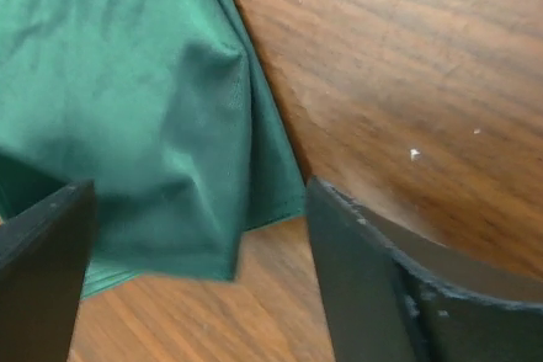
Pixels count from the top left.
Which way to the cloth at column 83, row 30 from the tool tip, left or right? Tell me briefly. Left.
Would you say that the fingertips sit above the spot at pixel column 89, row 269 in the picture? Yes.
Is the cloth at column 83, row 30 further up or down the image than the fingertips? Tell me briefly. In the image, the cloth at column 83, row 30 appears further up.
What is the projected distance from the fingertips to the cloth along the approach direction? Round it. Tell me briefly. That'd be 12 cm.
